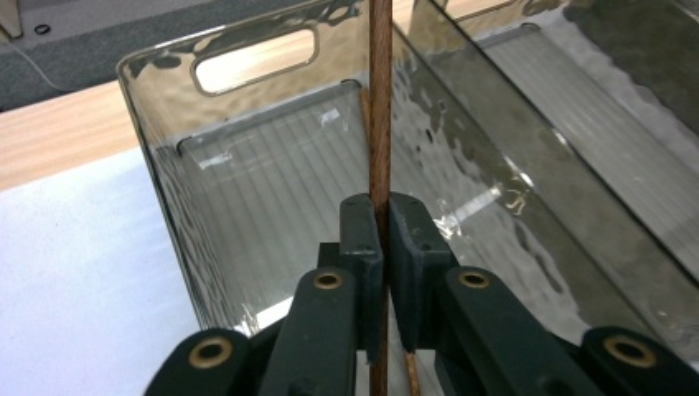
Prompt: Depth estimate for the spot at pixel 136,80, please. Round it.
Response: Looks like 20 centimeters.

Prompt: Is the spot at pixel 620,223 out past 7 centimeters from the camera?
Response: Yes.

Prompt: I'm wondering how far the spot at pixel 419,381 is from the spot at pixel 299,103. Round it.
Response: ~21 centimeters

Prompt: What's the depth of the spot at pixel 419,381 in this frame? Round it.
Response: It's about 19 centimeters away.

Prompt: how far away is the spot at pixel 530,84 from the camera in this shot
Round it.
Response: The depth is 30 centimeters.

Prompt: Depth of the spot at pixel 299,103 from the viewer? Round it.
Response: The camera is 28 centimeters from the spot at pixel 299,103.

